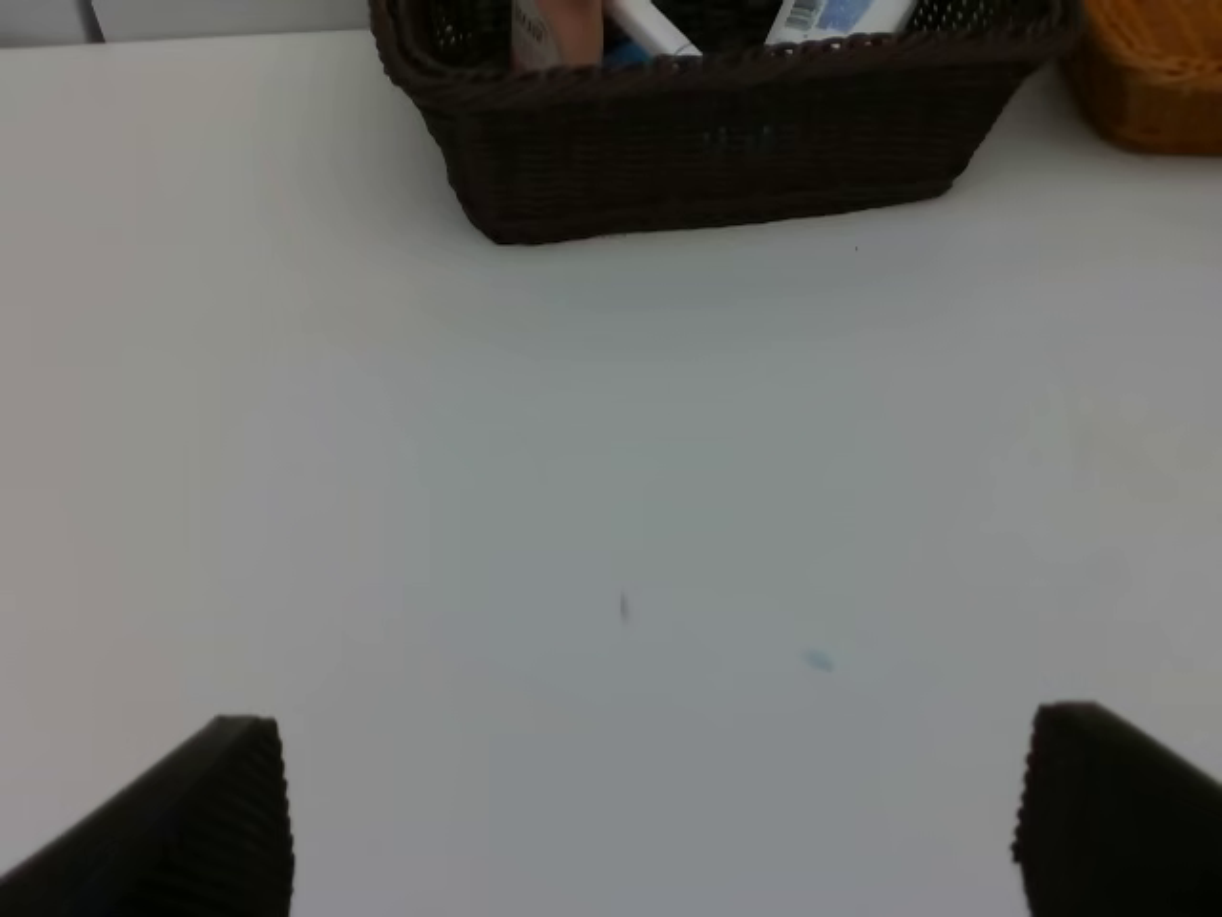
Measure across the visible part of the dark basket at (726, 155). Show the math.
Real size ~ 23.5 cm
Edges: (426, 122), (993, 122)
Size in pixels = 993 - 426 = 567 px
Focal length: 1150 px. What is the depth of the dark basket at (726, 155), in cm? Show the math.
Distance = focal length * real size / size in pixels = 1150 * 23.5 / 567 = 47.7 cm
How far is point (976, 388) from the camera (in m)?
0.470
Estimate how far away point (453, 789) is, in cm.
35.6
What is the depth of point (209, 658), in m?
0.380
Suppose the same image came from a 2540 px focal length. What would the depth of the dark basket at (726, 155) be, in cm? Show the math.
Distance = focal length * real size / size in pixels = 2540 * 23.5 / 567 = 105.3 cm
